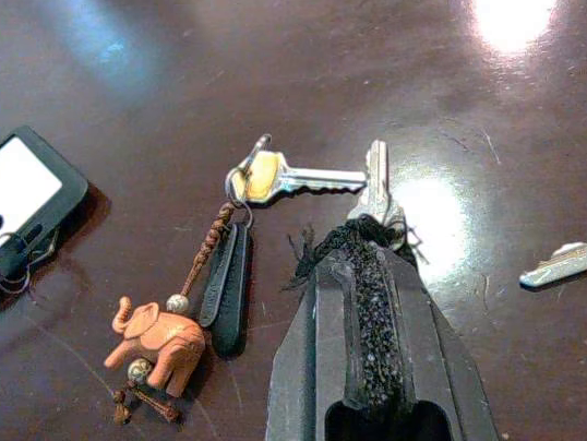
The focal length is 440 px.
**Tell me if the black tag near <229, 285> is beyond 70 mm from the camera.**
yes

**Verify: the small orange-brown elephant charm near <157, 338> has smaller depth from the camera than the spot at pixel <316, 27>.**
yes

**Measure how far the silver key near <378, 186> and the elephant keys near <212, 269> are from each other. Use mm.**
61 mm

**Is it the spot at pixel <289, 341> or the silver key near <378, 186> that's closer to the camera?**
the spot at pixel <289, 341>

